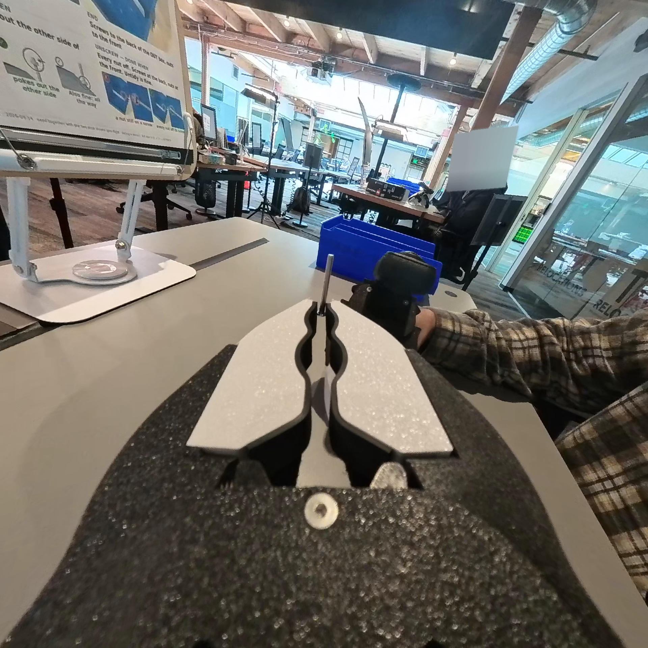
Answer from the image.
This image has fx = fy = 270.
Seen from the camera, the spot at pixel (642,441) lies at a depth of 11.2 in.
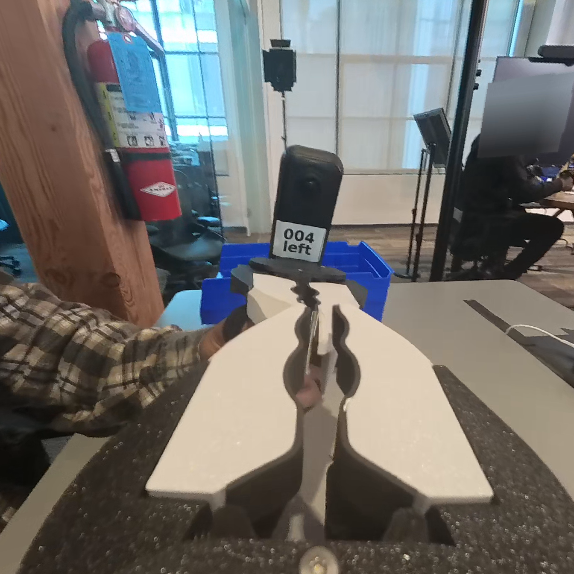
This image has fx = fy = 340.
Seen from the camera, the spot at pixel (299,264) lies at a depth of 10.5 in.
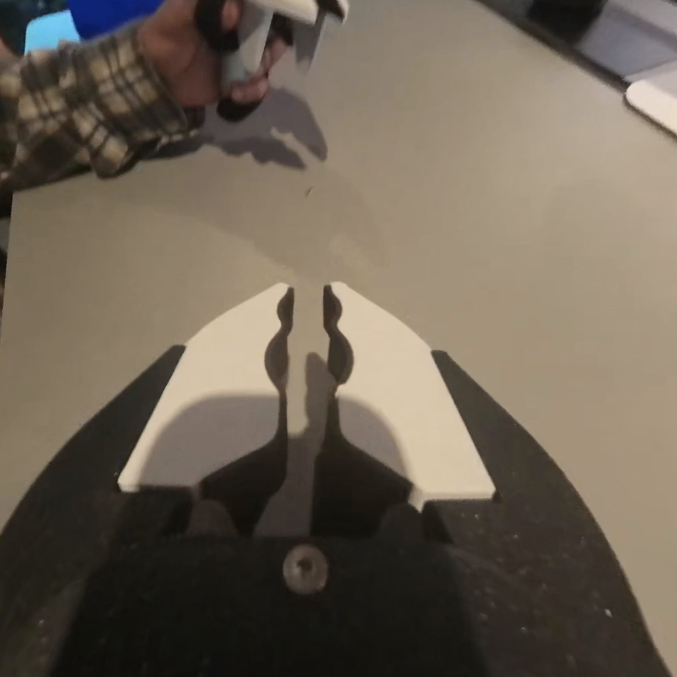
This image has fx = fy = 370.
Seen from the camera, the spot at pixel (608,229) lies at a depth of 11.3 in.
